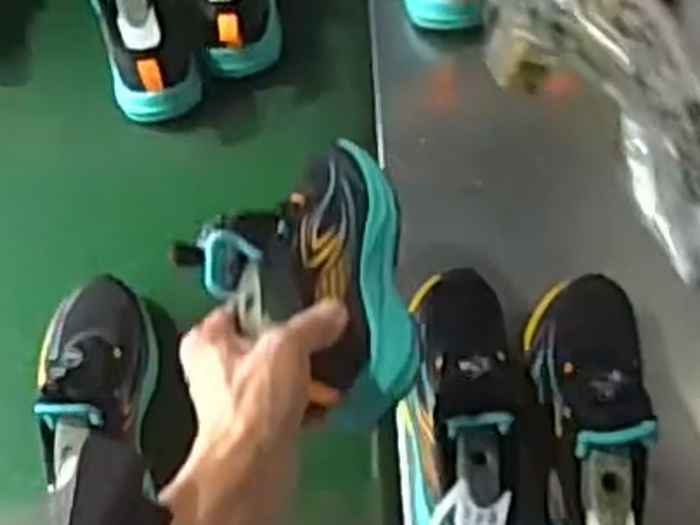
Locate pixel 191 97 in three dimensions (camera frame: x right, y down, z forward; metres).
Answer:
(-0.128, -0.132, 0.875)

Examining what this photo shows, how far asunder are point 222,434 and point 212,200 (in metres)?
0.394

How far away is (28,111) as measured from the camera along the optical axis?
3.007ft

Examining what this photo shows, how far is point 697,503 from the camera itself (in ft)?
2.393

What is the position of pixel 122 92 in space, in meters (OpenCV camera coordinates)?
(-0.186, -0.137, 0.885)

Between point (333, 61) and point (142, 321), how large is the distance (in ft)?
0.888

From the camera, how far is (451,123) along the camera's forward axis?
882mm

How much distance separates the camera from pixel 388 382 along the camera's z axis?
60.0cm

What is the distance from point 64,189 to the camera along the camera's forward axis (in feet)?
2.896

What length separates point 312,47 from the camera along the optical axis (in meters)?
0.914

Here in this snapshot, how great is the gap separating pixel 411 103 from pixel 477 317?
0.226 meters

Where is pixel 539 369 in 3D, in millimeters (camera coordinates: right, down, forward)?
(133, 76, 741)

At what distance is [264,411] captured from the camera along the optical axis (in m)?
0.505

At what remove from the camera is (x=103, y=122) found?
2.969ft

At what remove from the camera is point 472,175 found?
878mm

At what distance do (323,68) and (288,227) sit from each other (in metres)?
0.313
